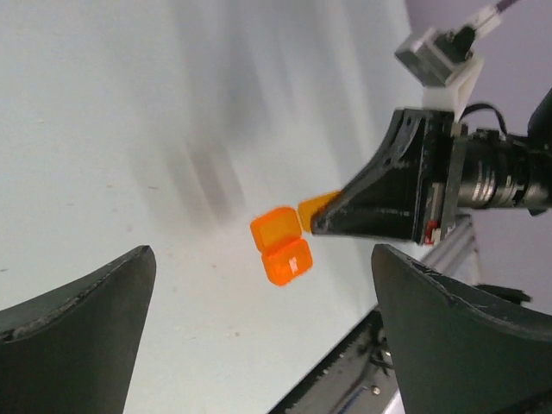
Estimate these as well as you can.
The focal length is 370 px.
camera distance: the point at (530, 19) less than the point at (99, 141)? Answer yes or no.
Answer: no
Less than 0.1 m between the lens and the point at (88, 149)? Answer yes or no.
Answer: no
Depth estimate for the point at (272, 34), please. I need it in m. Round it. Tell me briefly.
Answer: About 0.41 m from the camera.
Compute the norm of the vector from the point at (99, 141) to the point at (178, 379). I need it in m. Round it. Tell me briefly.
Answer: Roughly 0.20 m in a straight line.
Please tell me the depth of the point at (314, 267) as seen from the camera. I need it in m. Round it. Answer in a sentence.
Answer: That's 0.43 m.
which of the point at (178, 379) and the point at (217, 35) does the camera see from farther away
Answer in a sentence.
Answer: The point at (217, 35) is further away.
From the point at (530, 19), how far is the point at (88, 149), in m? Round it. Tell me briefly.
Answer: Around 0.69 m.
